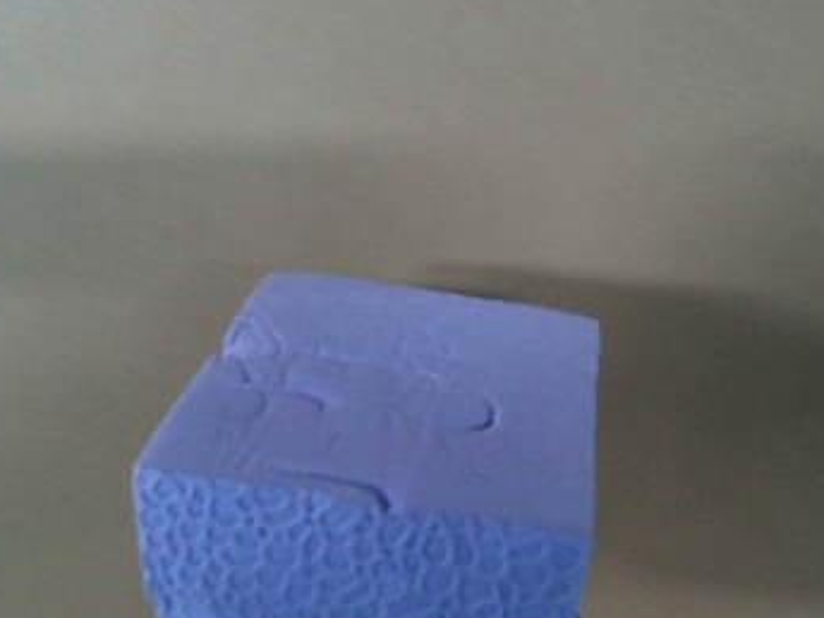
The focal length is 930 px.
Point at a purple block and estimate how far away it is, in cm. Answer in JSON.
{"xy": [365, 489], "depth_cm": 11.5}
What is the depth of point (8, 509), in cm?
23.8
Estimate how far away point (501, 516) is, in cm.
11.3
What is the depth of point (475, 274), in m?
0.211
